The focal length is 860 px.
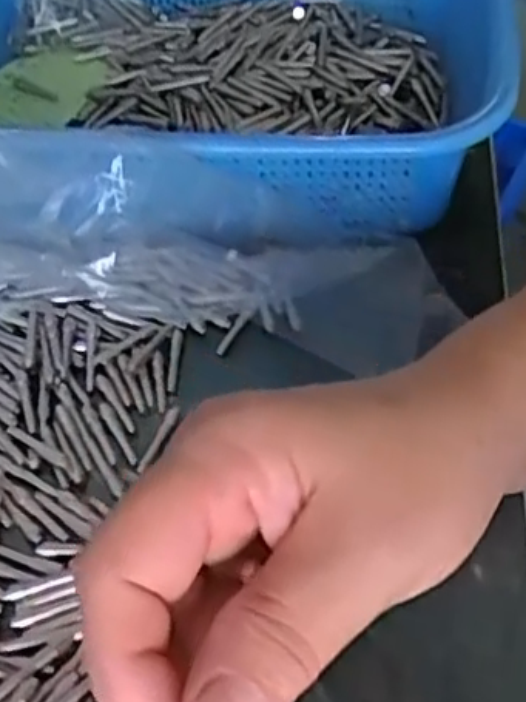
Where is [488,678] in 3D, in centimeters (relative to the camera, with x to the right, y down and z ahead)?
(6.9, 10.0, 27.7)

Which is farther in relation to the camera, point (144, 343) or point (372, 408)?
point (144, 343)

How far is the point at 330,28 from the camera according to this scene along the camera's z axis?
1.466ft

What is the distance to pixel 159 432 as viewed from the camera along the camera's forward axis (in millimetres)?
327

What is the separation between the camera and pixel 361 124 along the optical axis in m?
0.407

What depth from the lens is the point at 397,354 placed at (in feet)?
1.110

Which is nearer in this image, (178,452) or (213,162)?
(178,452)

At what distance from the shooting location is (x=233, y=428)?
0.654 feet

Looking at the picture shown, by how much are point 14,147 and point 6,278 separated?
57mm

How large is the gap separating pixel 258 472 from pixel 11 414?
0.164m

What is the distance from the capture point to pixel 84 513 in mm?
307

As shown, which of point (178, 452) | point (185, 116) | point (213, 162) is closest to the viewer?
point (178, 452)

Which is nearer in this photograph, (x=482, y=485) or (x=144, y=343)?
(x=482, y=485)

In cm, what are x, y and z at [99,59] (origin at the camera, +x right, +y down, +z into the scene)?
(-9.0, -16.1, 46.6)

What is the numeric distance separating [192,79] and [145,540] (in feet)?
0.971

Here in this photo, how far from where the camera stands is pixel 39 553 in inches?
11.83

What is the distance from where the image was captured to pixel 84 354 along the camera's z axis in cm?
34.9

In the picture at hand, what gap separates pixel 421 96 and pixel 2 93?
0.732ft

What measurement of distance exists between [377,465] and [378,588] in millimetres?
27

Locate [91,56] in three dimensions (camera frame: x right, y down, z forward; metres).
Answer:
(-0.095, -0.163, 0.468)

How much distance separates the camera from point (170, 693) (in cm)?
18.6

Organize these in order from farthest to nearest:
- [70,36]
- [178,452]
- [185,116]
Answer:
[70,36] > [185,116] > [178,452]

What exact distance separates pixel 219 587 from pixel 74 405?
13.6 centimetres
